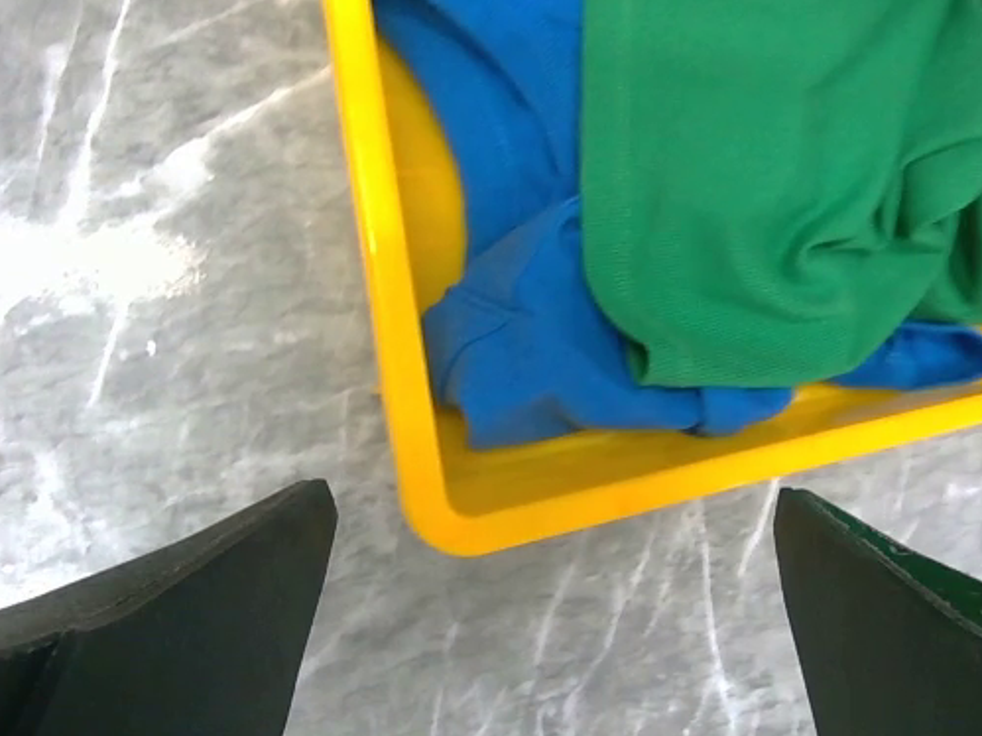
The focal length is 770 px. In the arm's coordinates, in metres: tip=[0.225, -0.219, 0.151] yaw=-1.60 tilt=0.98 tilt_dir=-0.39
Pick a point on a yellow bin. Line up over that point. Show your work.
Yellow bin: at (475, 502)
Where the gripper would land: (440, 473)
Error right in the picture ≈ 0.014 m
Error up in the picture ≈ -0.010 m
Picture right, in the arm's axes = (cos(yaw), sin(yaw)) = (cos(-1.60), sin(-1.60)) = (-0.029, -1.000)
Picture up, in the arm's axes = (-sin(yaw), cos(yaw)) = (1.000, -0.029)
Move = error right × picture right + error up × picture up = 0.014 × (-0.029, -1.000) + (-0.010) × (1.000, -0.029) = (-0.010, -0.014) m
Goal = tip + move = (0.225, -0.219) + (-0.010, -0.014) = (0.215, -0.233) m
Distance to move = √((-0.010)² + (-0.014)²) = 0.017 m
Lined up before moving (within 0.02 m)? 0.017 < 0.02, so yes
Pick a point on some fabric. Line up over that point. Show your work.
Fabric: at (868, 148)
Where the gripper would land: (440, 473)
Error right in the picture ≈ 0.151 m
Error up in the picture ≈ 0.113 m
Picture right, in the arm's axes = (cos(yaw), sin(yaw)) = (cos(-1.60), sin(-1.60)) = (-0.029, -1.000)
Picture up, in the arm's axes = (-sin(yaw), cos(yaw)) = (1.000, -0.029)
Move = error right × picture right + error up × picture up = 0.151 × (-0.029, -1.000) + 0.113 × (1.000, -0.029) = (0.109, -0.154) m
Goal = tip + move = (0.225, -0.219) + (0.109, -0.154) = (0.334, -0.373) m
Distance to move = √(0.109² + (-0.154)²) = 0.189 m
Lined up before moving (within 0.02 m)? 0.189 ≥ 0.02, so no
